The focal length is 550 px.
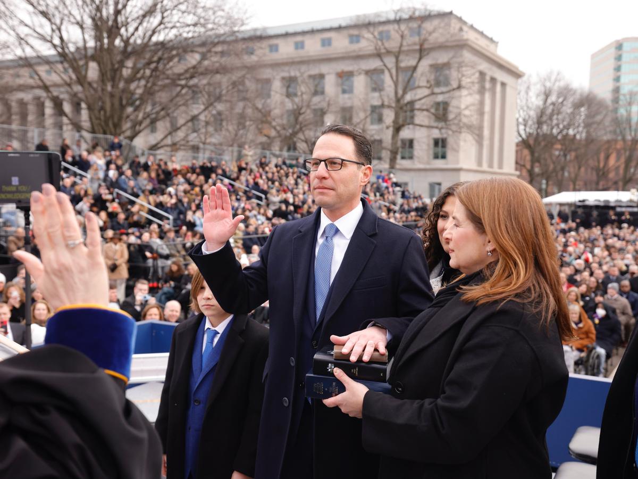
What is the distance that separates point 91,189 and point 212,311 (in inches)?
483

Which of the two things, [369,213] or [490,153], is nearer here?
[369,213]

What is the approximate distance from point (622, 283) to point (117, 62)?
21.5 meters

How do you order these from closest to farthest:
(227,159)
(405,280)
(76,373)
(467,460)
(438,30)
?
(76,373)
(467,460)
(405,280)
(227,159)
(438,30)

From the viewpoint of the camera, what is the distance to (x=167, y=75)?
82.6 ft

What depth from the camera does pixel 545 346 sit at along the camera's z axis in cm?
169

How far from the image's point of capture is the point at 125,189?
51.0 feet

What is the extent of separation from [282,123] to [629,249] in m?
27.6

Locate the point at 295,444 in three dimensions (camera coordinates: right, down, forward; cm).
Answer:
(-10, 90, 240)

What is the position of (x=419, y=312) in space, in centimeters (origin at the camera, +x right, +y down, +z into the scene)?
(45, 32, 243)

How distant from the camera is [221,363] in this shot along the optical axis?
2.84m

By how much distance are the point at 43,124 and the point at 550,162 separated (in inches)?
2001

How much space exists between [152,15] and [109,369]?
1000 inches

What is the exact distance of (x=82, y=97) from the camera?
2586cm

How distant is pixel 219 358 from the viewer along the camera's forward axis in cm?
286

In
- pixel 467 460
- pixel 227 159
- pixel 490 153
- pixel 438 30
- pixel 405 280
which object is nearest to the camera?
pixel 467 460

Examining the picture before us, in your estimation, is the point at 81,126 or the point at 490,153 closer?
the point at 81,126

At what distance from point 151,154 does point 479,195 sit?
22.4 metres

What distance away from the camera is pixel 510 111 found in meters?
57.4

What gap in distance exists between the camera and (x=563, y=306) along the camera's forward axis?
1824mm

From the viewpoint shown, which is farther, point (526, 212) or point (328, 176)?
point (328, 176)

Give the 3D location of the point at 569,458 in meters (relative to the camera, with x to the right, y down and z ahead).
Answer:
(2.10, 1.84, 4.58)

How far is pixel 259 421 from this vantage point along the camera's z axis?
9.18 ft
